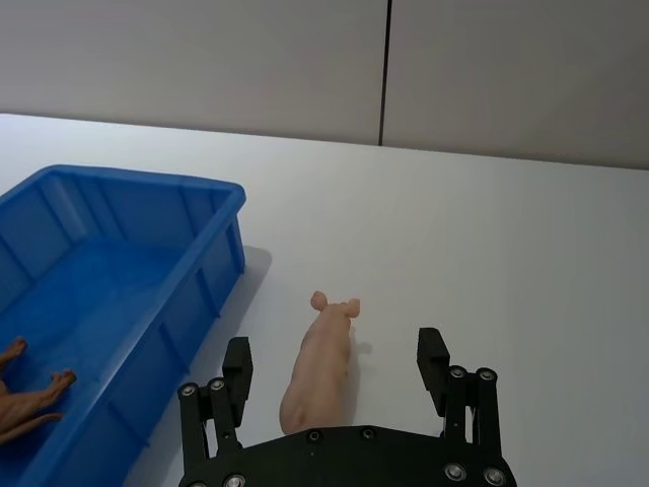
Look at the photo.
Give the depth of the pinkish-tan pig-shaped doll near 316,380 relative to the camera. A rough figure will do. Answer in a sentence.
Relative to the camera, the pinkish-tan pig-shaped doll near 316,380 sits at a depth of 20 cm.
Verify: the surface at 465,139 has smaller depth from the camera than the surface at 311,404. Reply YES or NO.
NO
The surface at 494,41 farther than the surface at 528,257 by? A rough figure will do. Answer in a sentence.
Relative to the camera, the surface at 494,41 is deeper than the surface at 528,257 by 7 cm.
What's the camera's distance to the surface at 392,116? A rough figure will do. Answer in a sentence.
The range from the camera to the surface at 392,116 is 46 cm.
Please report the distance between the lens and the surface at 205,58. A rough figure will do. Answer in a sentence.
The surface at 205,58 has a depth from the camera of 48 cm.
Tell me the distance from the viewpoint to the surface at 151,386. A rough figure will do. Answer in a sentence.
Relative to the camera, the surface at 151,386 sits at a depth of 22 cm.
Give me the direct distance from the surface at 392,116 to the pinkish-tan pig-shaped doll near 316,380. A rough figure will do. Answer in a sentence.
Between the surface at 392,116 and the pinkish-tan pig-shaped doll near 316,380, the distance is 35 cm.
